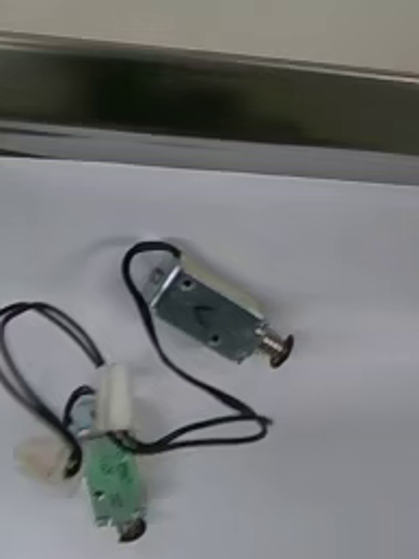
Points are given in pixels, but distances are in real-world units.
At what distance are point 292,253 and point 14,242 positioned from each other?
51 mm

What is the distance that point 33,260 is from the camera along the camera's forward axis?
0.15 m

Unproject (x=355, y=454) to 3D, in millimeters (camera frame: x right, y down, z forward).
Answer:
(30, 36, 178)

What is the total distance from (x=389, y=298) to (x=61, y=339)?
0.06m

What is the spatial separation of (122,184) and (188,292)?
0.079ft

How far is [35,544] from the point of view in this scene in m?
0.18

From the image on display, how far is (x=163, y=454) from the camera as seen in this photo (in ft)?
0.57

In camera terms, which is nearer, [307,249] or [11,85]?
[11,85]

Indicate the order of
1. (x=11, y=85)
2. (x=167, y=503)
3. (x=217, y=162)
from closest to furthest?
1. (x=11, y=85)
2. (x=217, y=162)
3. (x=167, y=503)

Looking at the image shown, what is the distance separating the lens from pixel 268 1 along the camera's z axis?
0.475ft

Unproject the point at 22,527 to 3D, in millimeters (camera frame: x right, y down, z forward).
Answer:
(-37, 49, 175)

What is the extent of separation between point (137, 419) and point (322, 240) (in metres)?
0.05

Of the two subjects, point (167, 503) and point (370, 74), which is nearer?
point (370, 74)

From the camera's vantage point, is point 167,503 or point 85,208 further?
point 167,503

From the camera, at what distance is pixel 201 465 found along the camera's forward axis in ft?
0.57

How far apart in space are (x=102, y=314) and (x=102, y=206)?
2.1 centimetres

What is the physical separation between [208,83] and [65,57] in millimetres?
20

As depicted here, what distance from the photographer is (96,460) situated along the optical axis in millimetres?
160

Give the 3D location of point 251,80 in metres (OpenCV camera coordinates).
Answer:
(0.006, -0.028, 0.118)

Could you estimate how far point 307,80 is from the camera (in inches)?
4.70

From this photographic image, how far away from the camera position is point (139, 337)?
16.2cm

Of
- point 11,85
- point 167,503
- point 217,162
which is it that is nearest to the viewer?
point 11,85

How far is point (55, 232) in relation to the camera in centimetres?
15.3
